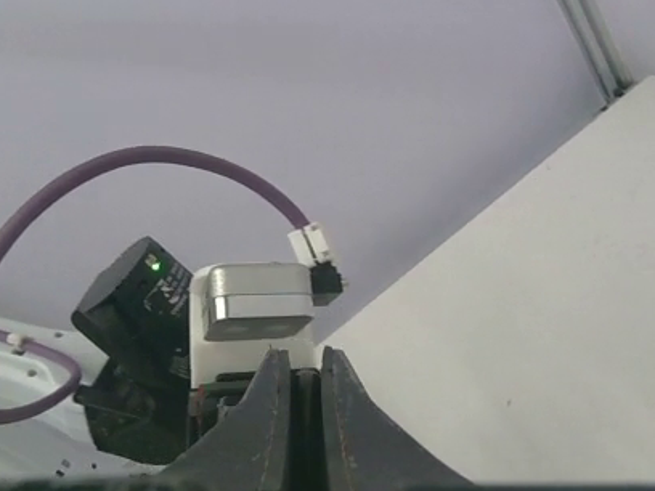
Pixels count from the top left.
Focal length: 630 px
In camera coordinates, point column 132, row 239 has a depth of 31.5 in.
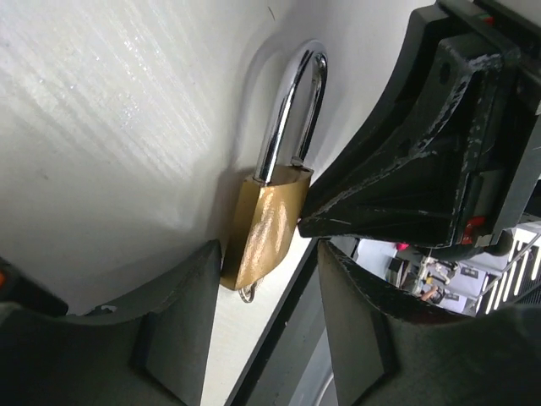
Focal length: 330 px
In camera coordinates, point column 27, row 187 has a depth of 3.0 in.
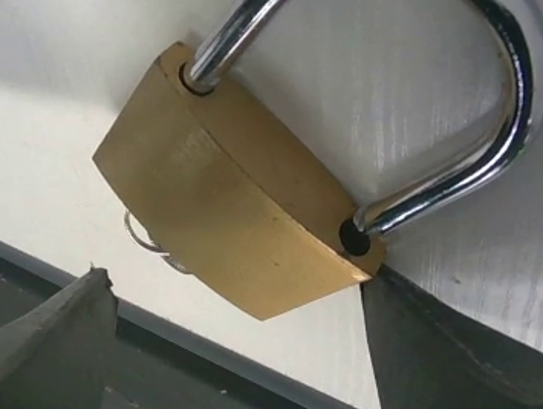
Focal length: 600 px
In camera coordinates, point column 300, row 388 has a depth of 8.8 in.
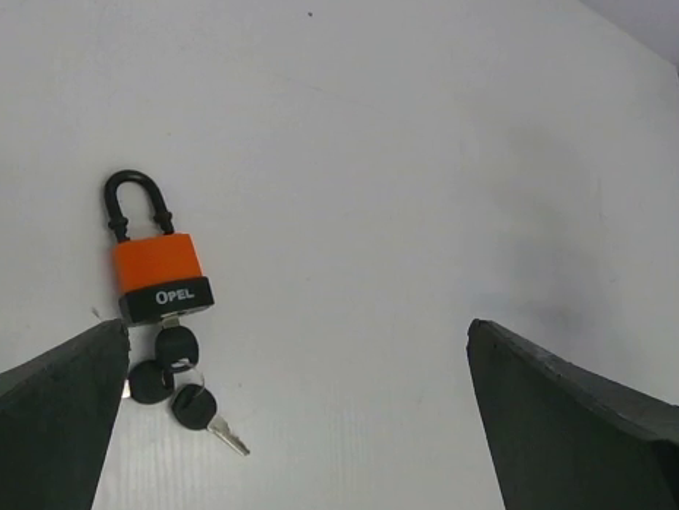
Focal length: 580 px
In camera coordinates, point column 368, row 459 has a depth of 14.3 in.
